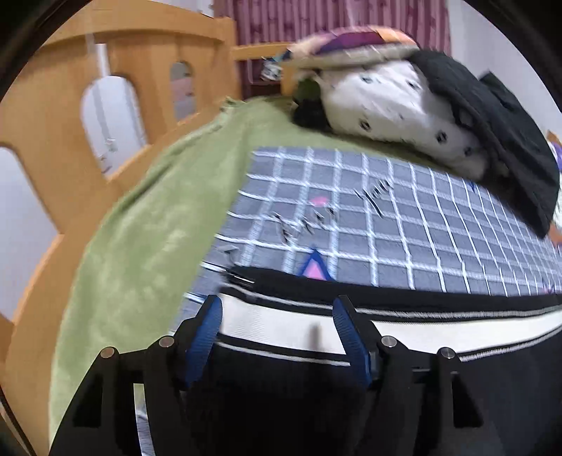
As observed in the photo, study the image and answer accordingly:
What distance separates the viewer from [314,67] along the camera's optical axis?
15.77 inches

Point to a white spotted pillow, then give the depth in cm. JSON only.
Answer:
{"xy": [386, 105], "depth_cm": 32.0}

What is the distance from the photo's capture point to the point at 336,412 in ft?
0.362

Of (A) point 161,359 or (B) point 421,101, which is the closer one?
(A) point 161,359

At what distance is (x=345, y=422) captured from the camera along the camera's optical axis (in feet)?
0.341

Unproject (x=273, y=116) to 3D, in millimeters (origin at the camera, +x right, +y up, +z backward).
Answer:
(-11, 376, -561)

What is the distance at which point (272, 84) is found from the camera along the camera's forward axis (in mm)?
1159

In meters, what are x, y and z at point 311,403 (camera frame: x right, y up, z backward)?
(0.023, -0.110, -0.117)

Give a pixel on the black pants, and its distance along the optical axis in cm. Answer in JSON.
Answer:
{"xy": [281, 393], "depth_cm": 12.3}

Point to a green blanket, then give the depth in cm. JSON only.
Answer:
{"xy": [139, 238], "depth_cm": 23.4}

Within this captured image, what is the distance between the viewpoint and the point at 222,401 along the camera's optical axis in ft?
0.388

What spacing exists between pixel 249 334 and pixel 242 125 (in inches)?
21.13

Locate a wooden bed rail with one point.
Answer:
[52,147]

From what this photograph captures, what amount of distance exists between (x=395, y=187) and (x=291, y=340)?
264mm

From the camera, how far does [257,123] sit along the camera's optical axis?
1.719 feet

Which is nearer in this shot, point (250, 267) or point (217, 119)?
point (250, 267)

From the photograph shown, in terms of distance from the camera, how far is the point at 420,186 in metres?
0.281

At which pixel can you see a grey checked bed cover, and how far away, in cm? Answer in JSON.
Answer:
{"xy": [386, 228], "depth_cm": 23.6}

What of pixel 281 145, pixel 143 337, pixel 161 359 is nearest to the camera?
pixel 161 359

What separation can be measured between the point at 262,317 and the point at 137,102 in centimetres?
42.9

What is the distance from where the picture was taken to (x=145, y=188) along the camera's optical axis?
29.9cm

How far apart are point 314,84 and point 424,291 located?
49.5cm
